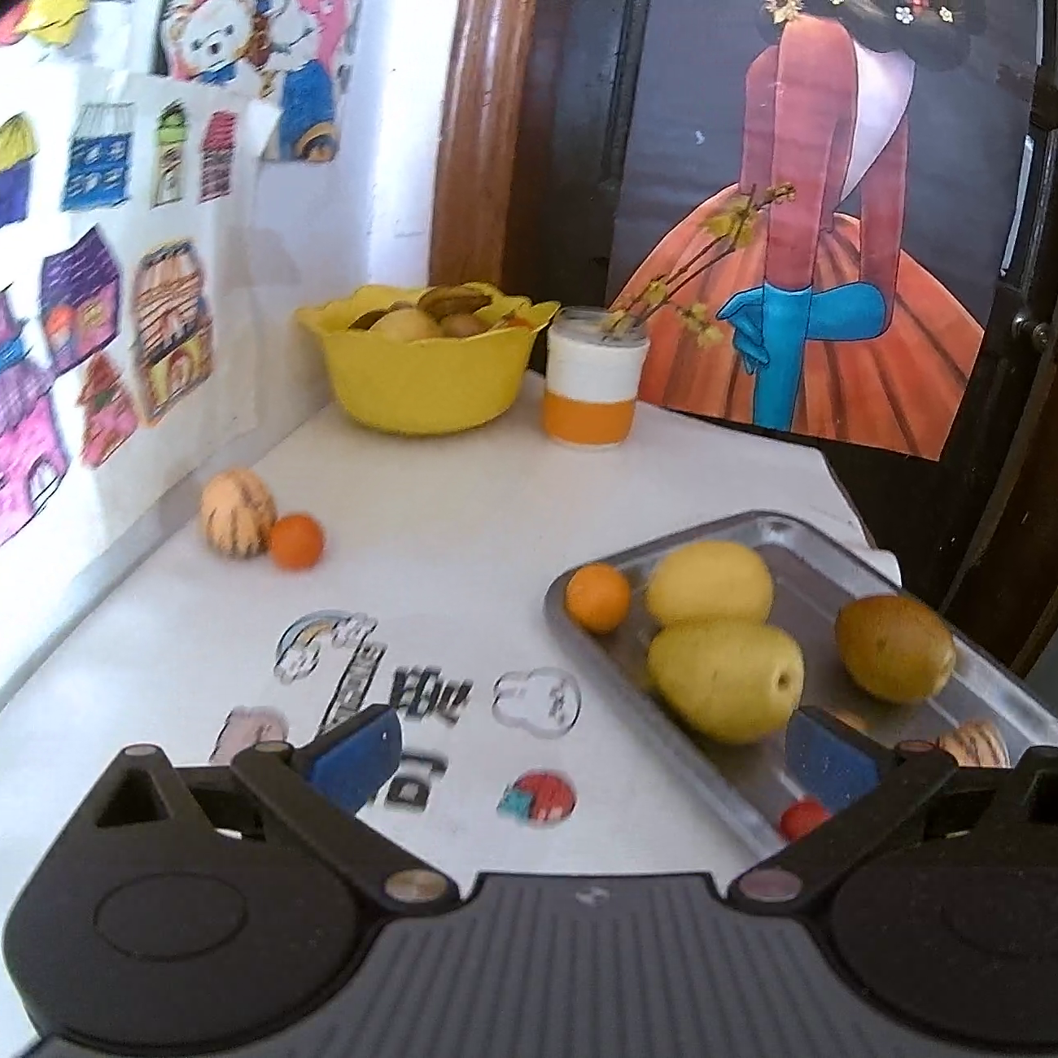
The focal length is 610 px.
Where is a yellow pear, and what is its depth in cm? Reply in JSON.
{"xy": [731, 674], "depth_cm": 23.4}
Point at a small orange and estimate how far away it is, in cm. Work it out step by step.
Position in the image: (599, 589)
Edge pixels: (583, 627), (613, 568)
Apparent size = sqrt((613 - 583)^2 + (627 - 568)^2) = 66 px
Actual size ≈ 3.3 cm
Distance from the camera = focal length * actual size / apparent size = 610 * 3.3 / 66 = 30.5 cm
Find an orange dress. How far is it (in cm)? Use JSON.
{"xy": [889, 391], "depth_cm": 82.8}
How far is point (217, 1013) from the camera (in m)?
0.03
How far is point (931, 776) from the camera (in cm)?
8.5
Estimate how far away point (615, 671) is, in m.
0.28
